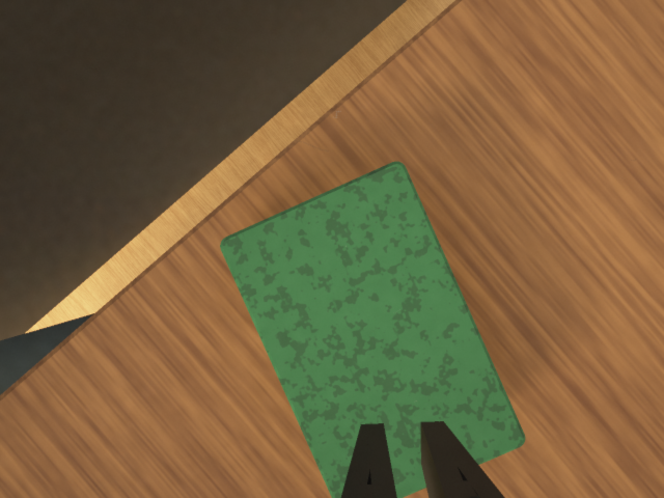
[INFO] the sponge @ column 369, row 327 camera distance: 161 mm
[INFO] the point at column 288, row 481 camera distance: 191 mm
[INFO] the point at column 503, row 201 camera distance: 188 mm
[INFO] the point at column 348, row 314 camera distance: 161 mm
